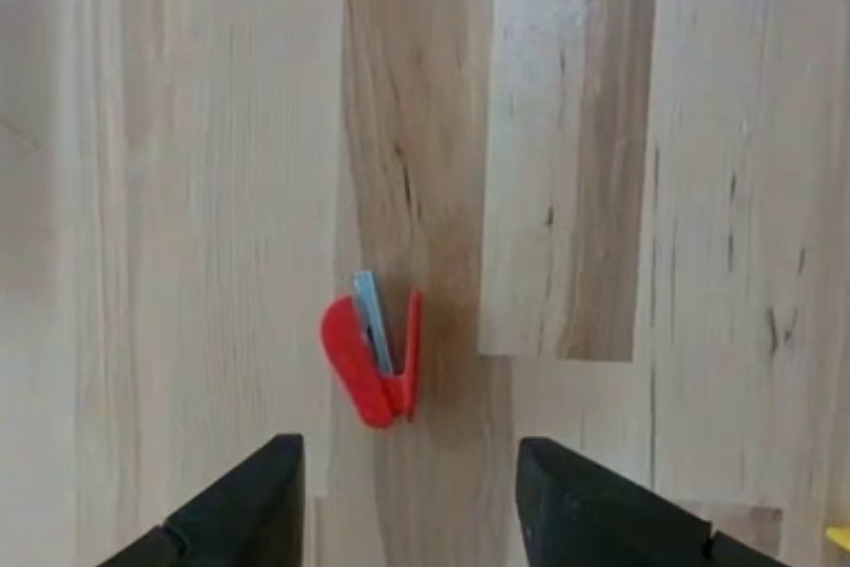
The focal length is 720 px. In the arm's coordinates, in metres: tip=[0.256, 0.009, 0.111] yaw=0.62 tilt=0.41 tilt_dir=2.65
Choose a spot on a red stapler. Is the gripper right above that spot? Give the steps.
Red stapler: pixel (379, 386)
Spot straight below the gripper: (451, 428)
Error right in the picture ≈ -0.019 m
Error up in the picture ≈ 0.013 m
Picture right, in the arm's axes = (cos(yaw), sin(yaw)) = (cos(0.62), sin(0.62)) = (0.814, 0.581)
Picture up, in the arm's axes = (-sin(yaw), cos(yaw)) = (-0.581, 0.814)
Move = error right * picture right + error up * picture up = -0.019 * (0.814, 0.581) + 0.013 * (-0.581, 0.814) = (-0.023, 0.000) m
Target = tip + move = (0.256, 0.009) + (-0.023, 0.000) = (0.233, 0.009) m
Length of the move = sqrt((-0.023)^2 + 0.000^2) = 0.023 m
Lined up (within 0.02 m)? 0.023 >= 0.02, so no
